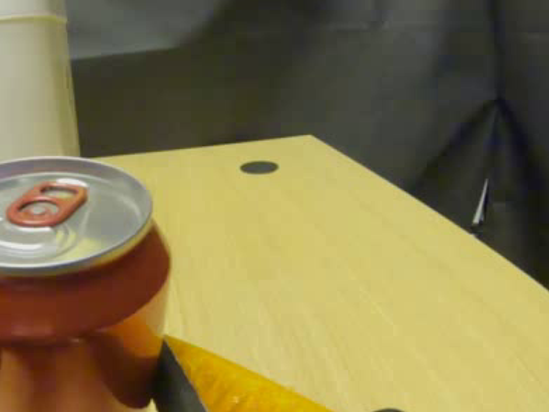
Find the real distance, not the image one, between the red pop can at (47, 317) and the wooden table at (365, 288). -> The vector from the red pop can at (47, 317) to the wooden table at (365, 288) has a length of 0.321 m.
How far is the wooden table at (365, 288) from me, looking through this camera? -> Measured from the camera, the wooden table at (365, 288) is 0.371 m away.
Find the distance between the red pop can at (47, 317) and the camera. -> From where the picture was taken, the red pop can at (47, 317) is about 0.080 m away.
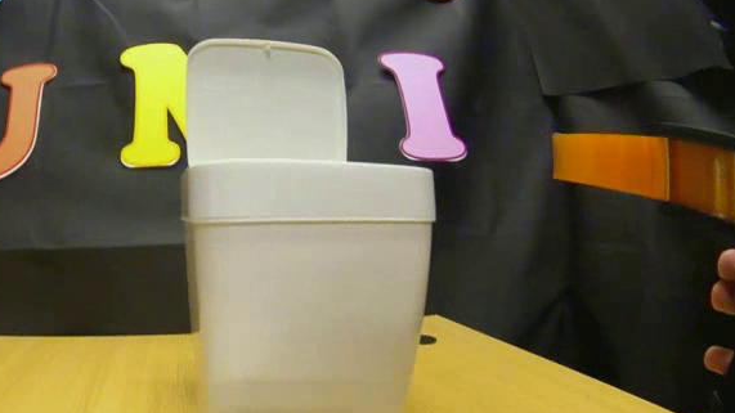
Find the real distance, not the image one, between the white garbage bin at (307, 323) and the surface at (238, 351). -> The vector from the white garbage bin at (307, 323) to the surface at (238, 351) has a length of 0.051 m.
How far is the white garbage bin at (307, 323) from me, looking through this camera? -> Measured from the camera, the white garbage bin at (307, 323) is 0.263 m away.
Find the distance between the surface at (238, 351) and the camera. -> From where the picture was taken, the surface at (238, 351) is about 0.245 m away.
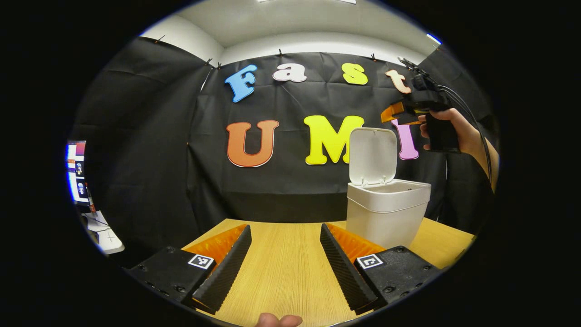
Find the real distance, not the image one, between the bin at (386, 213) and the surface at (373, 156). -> The vector from the bin at (386, 213) to the surface at (373, 156) has a length of 0.247 m.
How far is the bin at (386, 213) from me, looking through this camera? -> Measured from the camera, the bin at (386, 213) is 0.226 m away.
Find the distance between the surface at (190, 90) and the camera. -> From where the picture was taken, the surface at (190, 90) is about 0.652 m away.
